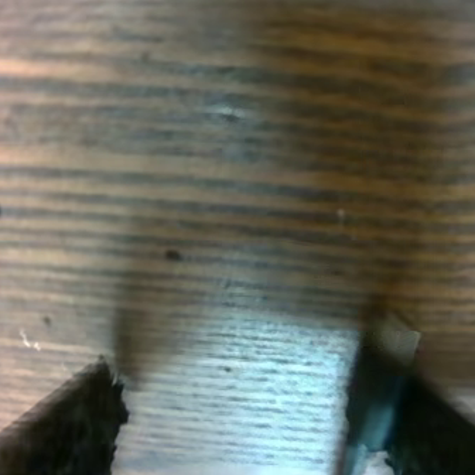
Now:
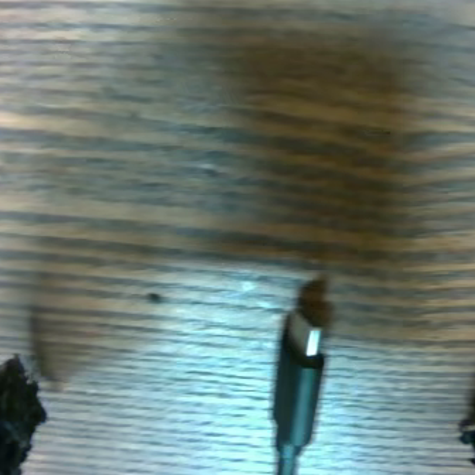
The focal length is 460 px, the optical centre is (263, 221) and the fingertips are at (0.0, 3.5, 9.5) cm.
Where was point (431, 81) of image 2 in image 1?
[471, 3]
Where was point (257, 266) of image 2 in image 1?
[280, 220]
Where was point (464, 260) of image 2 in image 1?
out of view
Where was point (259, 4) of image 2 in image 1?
out of view
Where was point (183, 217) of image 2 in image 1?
[201, 167]
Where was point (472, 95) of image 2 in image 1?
out of view
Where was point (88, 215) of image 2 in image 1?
[102, 168]
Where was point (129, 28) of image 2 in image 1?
out of view
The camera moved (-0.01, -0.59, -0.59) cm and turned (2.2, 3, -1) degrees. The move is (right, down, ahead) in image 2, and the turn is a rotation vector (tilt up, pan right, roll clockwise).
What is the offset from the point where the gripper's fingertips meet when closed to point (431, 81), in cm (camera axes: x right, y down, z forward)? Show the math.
Match in image 1: (471, 3)
Lens distortion: small
With the camera's turn undone = (471, 3) rotated by (-2.2, -3, 1) degrees = (443, 32)
Disparity in y = 32 - 81 = -49 px
Pixels from centre = 32 - 221 = -189 px
Depth = (focal length * move down - pixels from centre * move ahead) / disparity = (460 * (-0.59) - (-189) * (-0.59)) / (-49) = (-271.4 - 111.51) / (-49) = -382.91 / (-49) = 7.8 cm
Right of the camera = (x - centre x) * depth / focal length = (431 - 263) * 7.8 / 460 = 2.8 cm
Down from the camera = (y - centre y) * depth / focal length = (81 - 221) * 7.8 / 460 = -2.4 cm
From the fingertips = (right, down, depth) - fingertips = (2.8, -2.4, 7.8) - (0.0, 3.5, 9.5) = (2.8, -5.9, -1.7) cm
Between the fingers? no
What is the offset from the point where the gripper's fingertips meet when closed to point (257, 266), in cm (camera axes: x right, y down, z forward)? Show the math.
Match in image 1: (280, 220)
Lens distortion: small
With the camera's turn undone = (280, 220) rotated by (-2.2, -3, 1) degrees = (256, 238)
Disparity in y = 238 - 266 = -28 px
Pixels from centre = 238 - 221 = 17 px
Depth = (focal length * move down - pixels from centre * move ahead) / disparity = (460 * (-0.59) - 17 * (-0.59)) / (-28) = (-271.4 - (-10.03)) / (-28) = -261.37 / (-28) = 9.3 cm
Right of the camera = (x - centre x) * depth / focal length = (257 - 263) * 9.3 / 460 = -0.1 cm
Down from the camera = (y - centre y) * depth / focal length = (266 - 221) * 9.3 / 460 = 0.9 cm
From the fingertips = (right, down, depth) - fingertips = (-0.1, 0.9, 9.3) - (0.0, 3.5, 9.5) = (-0.1, -2.6, -0.2) cm
Between the fingers? no
